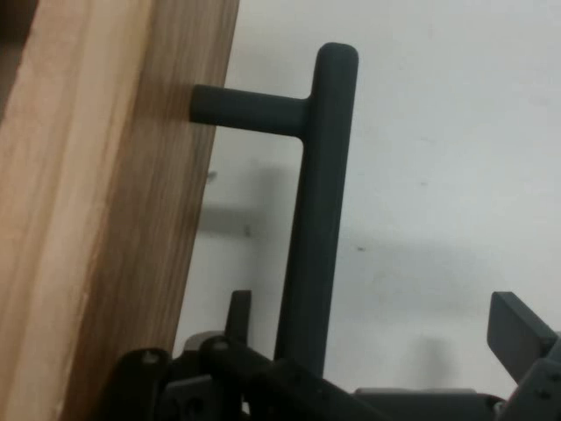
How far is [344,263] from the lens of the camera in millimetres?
240

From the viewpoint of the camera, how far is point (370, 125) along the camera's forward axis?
259mm

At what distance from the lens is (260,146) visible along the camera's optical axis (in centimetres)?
25.6

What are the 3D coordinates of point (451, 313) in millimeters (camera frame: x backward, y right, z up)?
(-233, 74, -45)

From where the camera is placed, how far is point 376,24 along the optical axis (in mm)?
275

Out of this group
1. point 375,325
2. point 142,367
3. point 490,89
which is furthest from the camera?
point 490,89

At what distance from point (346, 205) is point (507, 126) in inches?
3.45

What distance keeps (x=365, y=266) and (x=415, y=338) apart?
38 millimetres

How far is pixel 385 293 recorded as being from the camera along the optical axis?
0.236 meters

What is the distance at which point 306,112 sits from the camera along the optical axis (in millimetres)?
165

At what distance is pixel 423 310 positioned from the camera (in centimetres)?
23.3

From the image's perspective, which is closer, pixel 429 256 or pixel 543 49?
pixel 429 256

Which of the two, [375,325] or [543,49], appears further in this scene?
[543,49]

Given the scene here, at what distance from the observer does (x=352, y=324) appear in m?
0.232

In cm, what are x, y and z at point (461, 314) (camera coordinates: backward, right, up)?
(-23.3, 7.9, -4.6)

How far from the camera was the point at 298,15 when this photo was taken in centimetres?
27.7

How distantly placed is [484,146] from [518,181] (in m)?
0.023

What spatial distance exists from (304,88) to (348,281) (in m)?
0.099

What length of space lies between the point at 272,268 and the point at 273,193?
0.118ft

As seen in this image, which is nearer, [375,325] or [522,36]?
[375,325]

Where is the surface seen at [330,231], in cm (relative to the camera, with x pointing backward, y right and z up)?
(-15.5, 1.5, -0.6)

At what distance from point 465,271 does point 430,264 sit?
0.015 m

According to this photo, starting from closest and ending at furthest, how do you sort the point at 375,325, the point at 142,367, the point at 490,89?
the point at 142,367 → the point at 375,325 → the point at 490,89
